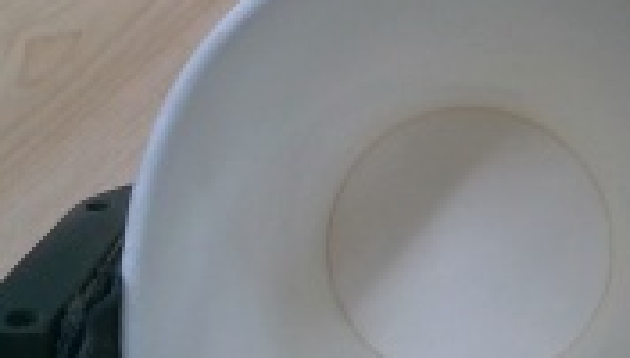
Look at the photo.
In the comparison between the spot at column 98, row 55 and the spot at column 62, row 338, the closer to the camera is the spot at column 62, row 338.
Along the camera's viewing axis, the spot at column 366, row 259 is 13 cm out.
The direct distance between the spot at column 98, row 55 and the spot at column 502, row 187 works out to 13 cm.
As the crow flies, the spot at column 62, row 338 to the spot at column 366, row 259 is 7 cm.
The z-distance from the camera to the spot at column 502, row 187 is 12 cm.
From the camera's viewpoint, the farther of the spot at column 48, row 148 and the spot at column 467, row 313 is the spot at column 48, row 148.
